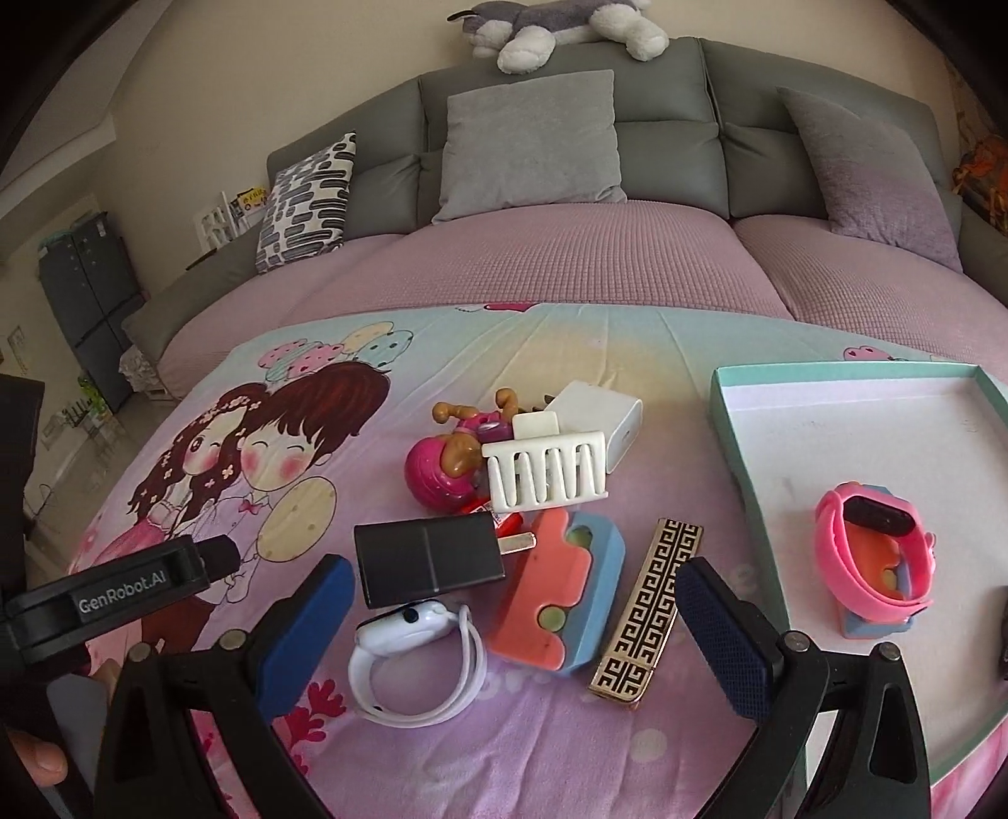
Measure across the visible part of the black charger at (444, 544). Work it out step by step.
Actual size ≈ 2.6 cm
Edge pixels: (441, 517), (451, 590)
Size in the image = sqrt((451 - 441)^2 + (590 - 517)^2) = 74 px
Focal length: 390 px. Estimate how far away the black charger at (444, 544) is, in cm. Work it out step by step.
Depth = focal length * actual size / size in the image = 390 * 2.6 / 74 = 13.7 cm
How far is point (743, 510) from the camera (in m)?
0.161
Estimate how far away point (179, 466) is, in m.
0.282
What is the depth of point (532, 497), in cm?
16.0
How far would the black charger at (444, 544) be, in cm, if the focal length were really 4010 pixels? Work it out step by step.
Depth = focal length * actual size / size in the image = 4010 * 2.6 / 74 = 140.9 cm
